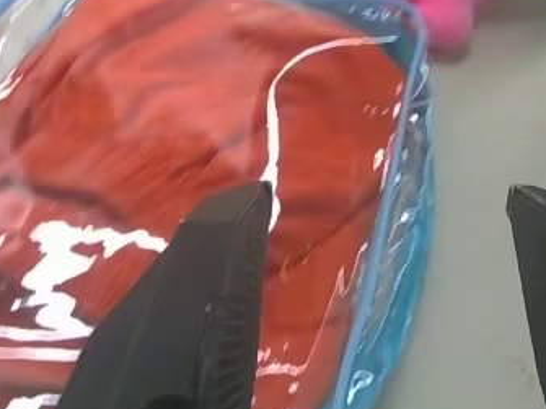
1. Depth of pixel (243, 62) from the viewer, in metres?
~0.27 metres
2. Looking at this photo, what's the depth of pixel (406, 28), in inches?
~11 inches
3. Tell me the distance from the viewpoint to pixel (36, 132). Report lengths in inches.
~10 inches
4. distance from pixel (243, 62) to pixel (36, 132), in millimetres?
~84 millimetres
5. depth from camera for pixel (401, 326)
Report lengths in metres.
~0.22 metres
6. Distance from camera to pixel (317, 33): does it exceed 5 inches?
Yes
